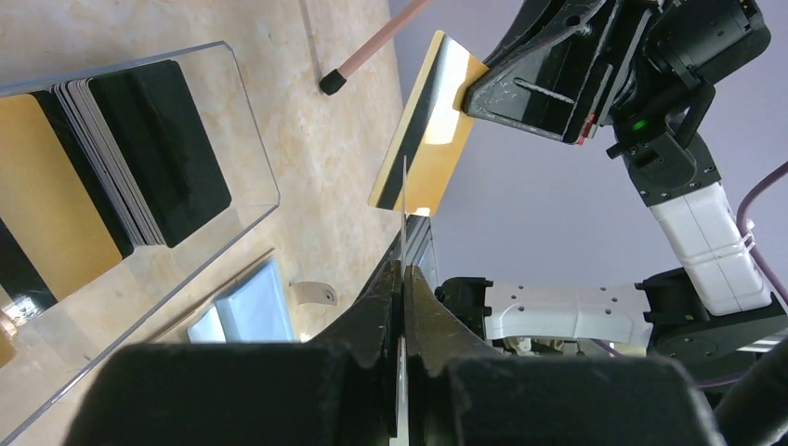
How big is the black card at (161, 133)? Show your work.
True size ≈ 8.5 cm
Opposite edges: (130, 69), (206, 222)
Size in the image = √((206 − 130)² + (222 − 69)²) = 171 px
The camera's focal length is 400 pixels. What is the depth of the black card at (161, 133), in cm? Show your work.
Distance = focal length × true size / size in the image = 400 × 8.5 / 171 = 19.9 cm
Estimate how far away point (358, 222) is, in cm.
51.6
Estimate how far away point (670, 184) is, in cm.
31.9
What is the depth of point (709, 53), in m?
0.268
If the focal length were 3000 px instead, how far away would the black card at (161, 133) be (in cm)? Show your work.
Distance = focal length × true size / size in the image = 3000 × 8.5 / 171 = 149.1 cm
